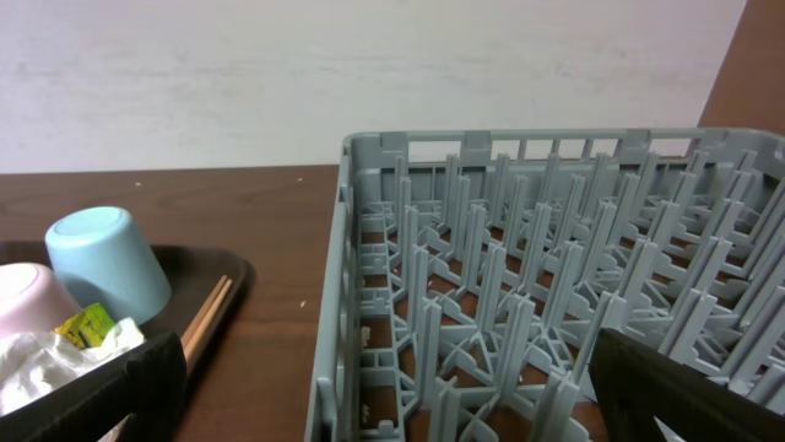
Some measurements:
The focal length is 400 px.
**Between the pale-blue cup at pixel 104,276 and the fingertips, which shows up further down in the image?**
the fingertips

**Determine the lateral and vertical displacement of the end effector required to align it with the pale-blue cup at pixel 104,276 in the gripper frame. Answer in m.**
left 0.214 m, down 0.091 m

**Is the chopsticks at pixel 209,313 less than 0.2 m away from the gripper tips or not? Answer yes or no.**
no

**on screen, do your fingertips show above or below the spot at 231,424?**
above

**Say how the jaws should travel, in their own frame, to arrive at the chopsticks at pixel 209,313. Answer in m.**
left 0.146 m, down 0.131 m, forward 0.186 m

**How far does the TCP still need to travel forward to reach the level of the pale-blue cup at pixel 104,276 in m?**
about 0.178 m

